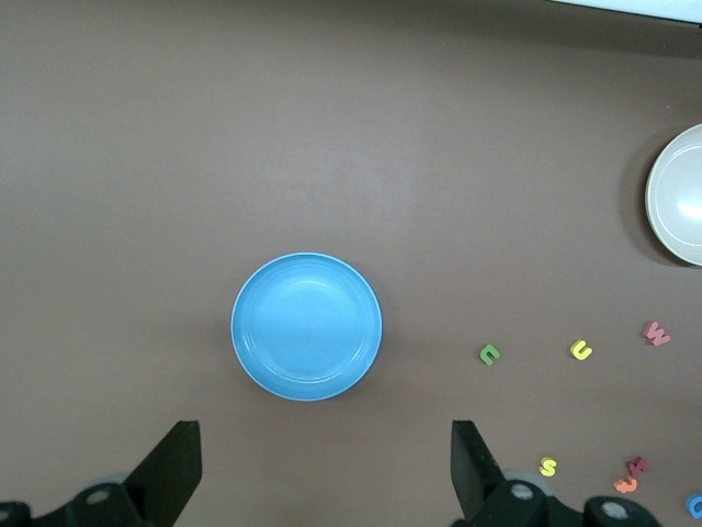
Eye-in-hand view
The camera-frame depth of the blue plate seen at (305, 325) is 0.58 metres.
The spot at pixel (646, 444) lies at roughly 0.62 metres from the camera.
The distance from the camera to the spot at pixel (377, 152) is 0.57 metres.
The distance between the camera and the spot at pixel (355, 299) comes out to 0.58 metres.
